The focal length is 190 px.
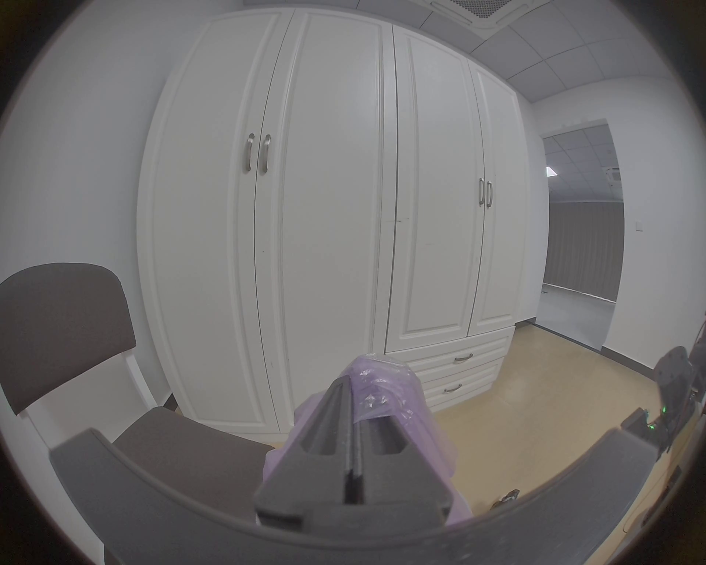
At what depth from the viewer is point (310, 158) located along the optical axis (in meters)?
0.452

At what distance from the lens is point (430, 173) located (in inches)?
21.41

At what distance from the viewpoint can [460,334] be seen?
0.723 m

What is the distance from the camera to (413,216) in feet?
1.842

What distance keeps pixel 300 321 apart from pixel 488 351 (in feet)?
2.983

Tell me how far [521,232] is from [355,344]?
93.0 centimetres

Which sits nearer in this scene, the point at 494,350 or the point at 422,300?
the point at 422,300

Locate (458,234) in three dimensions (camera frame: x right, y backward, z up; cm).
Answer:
(38.1, -62.0, 17.6)

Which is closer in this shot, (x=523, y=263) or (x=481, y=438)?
(x=481, y=438)

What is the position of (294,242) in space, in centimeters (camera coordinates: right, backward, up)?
(-15.6, -49.2, 11.0)

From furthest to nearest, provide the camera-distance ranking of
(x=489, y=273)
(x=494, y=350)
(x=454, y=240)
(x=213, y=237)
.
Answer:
(x=494, y=350)
(x=489, y=273)
(x=454, y=240)
(x=213, y=237)

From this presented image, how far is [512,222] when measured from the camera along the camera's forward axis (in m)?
0.686

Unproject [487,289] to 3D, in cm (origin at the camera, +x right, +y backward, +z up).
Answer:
(58.1, -71.7, -2.4)

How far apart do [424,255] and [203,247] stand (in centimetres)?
66.3

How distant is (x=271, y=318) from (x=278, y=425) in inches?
18.35

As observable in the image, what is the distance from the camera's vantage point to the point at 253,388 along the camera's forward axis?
0.550 meters

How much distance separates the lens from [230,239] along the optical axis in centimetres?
44.6

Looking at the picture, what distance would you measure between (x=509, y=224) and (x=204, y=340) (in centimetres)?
125.2

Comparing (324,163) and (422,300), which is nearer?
(324,163)

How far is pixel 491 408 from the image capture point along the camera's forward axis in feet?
2.570

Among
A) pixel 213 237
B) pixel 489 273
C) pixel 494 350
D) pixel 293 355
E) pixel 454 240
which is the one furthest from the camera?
pixel 494 350

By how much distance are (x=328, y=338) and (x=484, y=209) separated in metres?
0.752

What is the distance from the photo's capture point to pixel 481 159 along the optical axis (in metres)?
0.581
